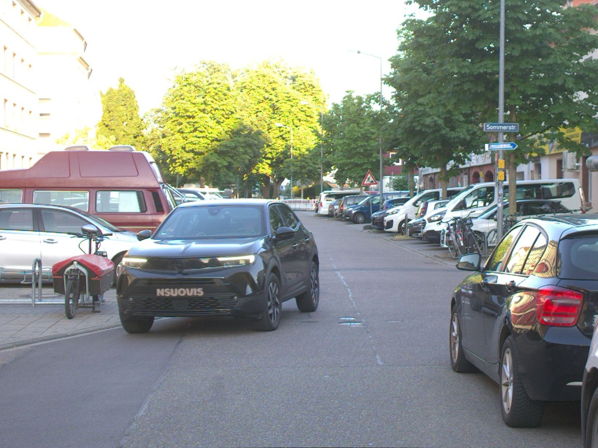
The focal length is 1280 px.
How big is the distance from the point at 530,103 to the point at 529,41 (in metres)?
1.56

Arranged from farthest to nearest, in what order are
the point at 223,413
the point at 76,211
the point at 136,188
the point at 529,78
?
the point at 529,78 > the point at 136,188 > the point at 76,211 > the point at 223,413

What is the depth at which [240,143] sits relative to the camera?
78973 mm

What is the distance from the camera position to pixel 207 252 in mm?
14382

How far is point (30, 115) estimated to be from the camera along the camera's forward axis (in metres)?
78.3

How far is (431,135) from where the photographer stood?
158ft

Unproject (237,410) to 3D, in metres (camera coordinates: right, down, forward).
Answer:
(-0.45, 1.35, 9.37)

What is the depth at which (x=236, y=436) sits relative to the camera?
27.7ft

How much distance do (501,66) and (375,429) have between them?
2424cm

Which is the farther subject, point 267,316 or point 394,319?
point 394,319

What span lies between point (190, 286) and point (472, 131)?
33.8 meters

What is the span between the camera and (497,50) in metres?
32.8

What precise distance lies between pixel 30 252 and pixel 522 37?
14.9 meters

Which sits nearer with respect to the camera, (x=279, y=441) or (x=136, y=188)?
(x=279, y=441)

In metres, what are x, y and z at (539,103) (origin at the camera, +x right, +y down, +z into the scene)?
(6.32, -3.14, 33.50)

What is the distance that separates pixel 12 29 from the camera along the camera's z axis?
235ft

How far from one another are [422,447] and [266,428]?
3.84ft

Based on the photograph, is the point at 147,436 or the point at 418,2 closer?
the point at 147,436

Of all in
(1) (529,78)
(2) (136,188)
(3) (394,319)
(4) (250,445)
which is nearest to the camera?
(4) (250,445)

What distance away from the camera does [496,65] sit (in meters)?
31.8

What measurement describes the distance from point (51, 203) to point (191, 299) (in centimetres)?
902

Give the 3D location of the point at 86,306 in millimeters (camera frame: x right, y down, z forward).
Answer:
(-2749, 1058, 16623)

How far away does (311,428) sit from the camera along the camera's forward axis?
868 cm
